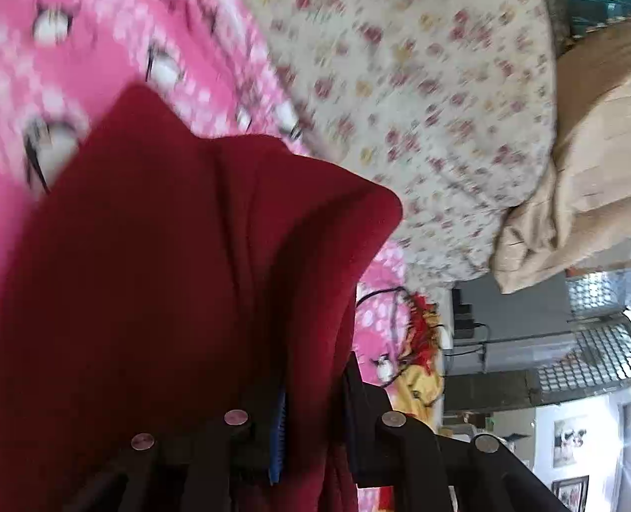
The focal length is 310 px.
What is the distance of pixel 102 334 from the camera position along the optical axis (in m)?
0.11

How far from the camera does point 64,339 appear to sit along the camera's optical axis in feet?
0.32

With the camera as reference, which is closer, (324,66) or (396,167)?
(324,66)

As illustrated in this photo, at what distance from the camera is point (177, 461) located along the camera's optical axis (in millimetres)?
59

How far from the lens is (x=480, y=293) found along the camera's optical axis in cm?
88.6

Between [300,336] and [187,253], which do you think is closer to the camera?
[300,336]

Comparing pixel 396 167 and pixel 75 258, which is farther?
pixel 396 167

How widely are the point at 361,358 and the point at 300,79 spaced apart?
0.36 metres

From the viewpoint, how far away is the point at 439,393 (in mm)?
549

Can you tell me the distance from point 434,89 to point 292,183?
370mm

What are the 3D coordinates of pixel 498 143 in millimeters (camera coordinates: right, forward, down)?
(325, 453, -208)

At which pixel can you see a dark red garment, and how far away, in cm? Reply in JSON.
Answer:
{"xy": [158, 270], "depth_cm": 13.0}

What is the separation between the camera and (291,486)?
0.273 feet

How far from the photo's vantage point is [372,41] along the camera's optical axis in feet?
1.04

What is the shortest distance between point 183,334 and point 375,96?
37.3 centimetres

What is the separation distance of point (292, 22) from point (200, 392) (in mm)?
348

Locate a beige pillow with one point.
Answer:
[617, 156]

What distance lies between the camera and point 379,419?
0.07m

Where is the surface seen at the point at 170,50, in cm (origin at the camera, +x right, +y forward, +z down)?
(-13.1, 21.1, -19.1)
